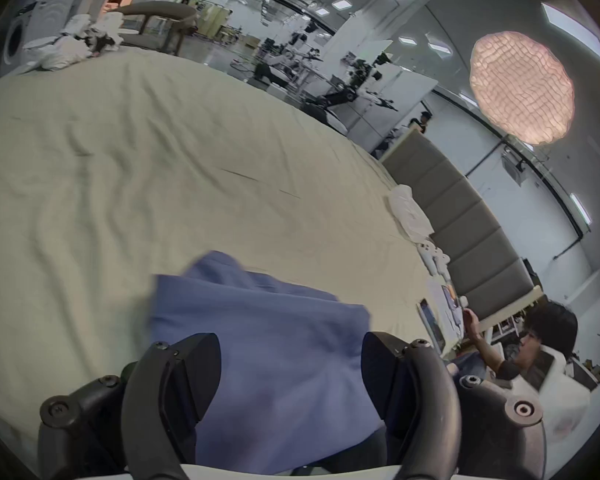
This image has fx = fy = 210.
For this image, determine the depth of pixel <342, 111>. In cm, please. Number only.

365.8

What's the 3D distance pixel <246, 174> to pixel <208, 191>, in cm? Number only.

9.2

Check the photo: how much farther is pixel <340, 64> than pixel <208, 191>, in cm? Number only.

394.9

What's the camera depth reading for pixel <389, 190>, in cm? Number only.

94.0

Please compare pixel <208, 288> and pixel <467, 236> and say which is nearer to the camera.

pixel <208, 288>

What's the camera's distance to pixel <246, 174>, in cm? Number only.

33.5

